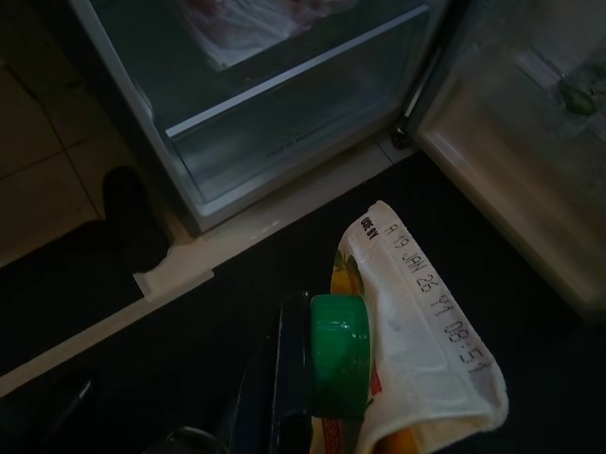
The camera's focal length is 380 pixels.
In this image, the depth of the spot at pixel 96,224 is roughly 73.1 cm.
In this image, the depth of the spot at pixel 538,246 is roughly 69.4 cm.
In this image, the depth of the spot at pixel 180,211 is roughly 63.5 cm.
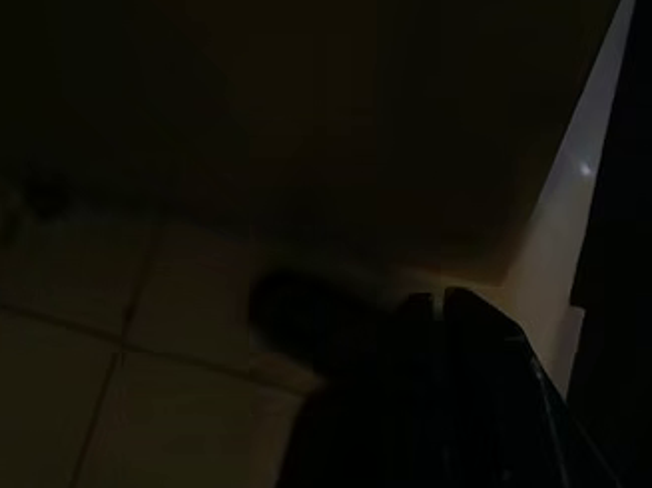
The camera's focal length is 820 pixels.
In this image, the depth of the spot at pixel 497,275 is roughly 67.8 cm.
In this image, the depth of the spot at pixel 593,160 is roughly 72.7 cm.
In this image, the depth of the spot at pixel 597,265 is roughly 70.3 cm.
